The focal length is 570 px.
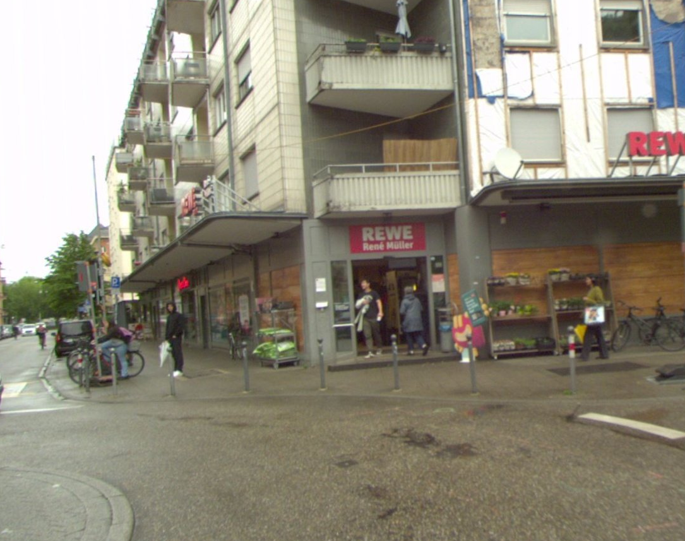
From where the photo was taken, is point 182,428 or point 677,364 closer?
point 182,428

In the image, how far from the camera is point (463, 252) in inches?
504

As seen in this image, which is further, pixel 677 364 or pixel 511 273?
pixel 511 273

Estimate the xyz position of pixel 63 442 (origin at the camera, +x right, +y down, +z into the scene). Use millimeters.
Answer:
(-3712, 2414, 8932)

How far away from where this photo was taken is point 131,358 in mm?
16511

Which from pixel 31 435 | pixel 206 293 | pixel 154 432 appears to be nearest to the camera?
pixel 154 432

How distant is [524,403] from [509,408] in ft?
1.14

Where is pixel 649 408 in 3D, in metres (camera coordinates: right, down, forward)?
(4.14, 1.85, 6.96)

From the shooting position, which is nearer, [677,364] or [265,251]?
[677,364]

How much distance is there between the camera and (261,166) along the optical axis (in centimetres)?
1538

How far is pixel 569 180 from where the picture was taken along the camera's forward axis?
12738 millimetres

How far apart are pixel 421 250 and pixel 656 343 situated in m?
5.81

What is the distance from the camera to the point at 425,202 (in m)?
13.1

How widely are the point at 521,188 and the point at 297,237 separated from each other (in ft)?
18.9

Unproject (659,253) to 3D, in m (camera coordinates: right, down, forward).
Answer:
(7.60, -0.44, 12.49)

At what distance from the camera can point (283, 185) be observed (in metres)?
13.9

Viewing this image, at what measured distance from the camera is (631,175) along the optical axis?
12613 mm

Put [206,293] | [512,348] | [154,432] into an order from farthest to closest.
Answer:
[206,293]
[512,348]
[154,432]

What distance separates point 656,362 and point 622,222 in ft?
11.8

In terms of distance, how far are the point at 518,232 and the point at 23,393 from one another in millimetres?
13372

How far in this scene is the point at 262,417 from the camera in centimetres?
933

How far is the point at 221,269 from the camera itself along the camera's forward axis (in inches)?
862

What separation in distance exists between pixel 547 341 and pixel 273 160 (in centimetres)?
771
